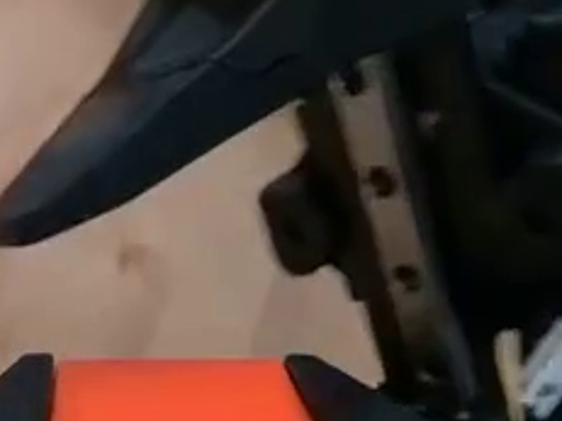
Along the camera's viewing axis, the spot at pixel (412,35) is 13 cm out.
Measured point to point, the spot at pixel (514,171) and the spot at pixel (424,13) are 4 cm apart.
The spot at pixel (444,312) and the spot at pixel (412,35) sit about 6 cm from each other.
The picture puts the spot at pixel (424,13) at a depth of 13 cm.
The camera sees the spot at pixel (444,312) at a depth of 17 cm.
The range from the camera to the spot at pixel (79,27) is 42 cm.
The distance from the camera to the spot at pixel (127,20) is 46 cm.
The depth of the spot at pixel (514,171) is 16 cm.
